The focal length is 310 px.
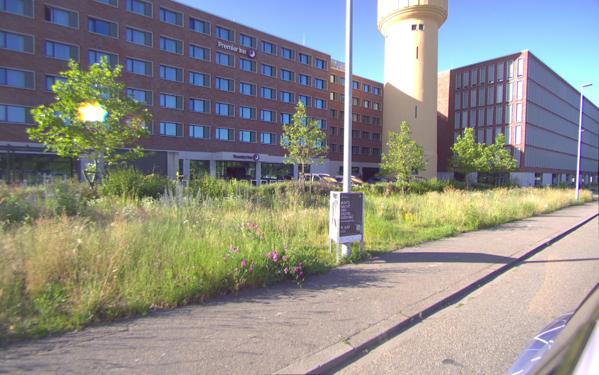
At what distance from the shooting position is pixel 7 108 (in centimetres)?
2664

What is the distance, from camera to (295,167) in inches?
1806

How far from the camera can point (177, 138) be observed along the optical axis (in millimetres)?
35230

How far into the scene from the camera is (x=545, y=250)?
7279mm

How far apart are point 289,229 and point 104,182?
6.50 m

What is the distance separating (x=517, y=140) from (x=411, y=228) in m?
52.1

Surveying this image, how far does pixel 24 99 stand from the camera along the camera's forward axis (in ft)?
89.1

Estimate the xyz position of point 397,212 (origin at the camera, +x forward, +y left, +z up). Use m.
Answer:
(11.67, -3.85, -1.05)

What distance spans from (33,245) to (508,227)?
11.7 meters

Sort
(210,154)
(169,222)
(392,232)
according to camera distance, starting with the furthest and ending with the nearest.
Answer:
(210,154) > (392,232) > (169,222)

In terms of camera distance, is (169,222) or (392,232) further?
(392,232)

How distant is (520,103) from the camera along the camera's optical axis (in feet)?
161

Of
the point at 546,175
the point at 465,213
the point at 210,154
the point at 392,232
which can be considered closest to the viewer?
the point at 392,232

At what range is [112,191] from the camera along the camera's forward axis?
10260 mm

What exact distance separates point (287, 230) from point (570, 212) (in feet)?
52.1

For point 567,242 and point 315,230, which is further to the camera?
point 567,242

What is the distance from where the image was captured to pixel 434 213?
10062 mm

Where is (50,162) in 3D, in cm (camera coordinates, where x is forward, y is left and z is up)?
(2843, 2254, 190)

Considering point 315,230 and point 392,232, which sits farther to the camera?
point 315,230

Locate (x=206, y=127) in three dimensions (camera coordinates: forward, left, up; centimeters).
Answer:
(3739, 1070, 657)

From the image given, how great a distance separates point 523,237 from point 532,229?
1865 millimetres

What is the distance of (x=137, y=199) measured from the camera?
919 cm

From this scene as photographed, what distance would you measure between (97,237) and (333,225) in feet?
13.5
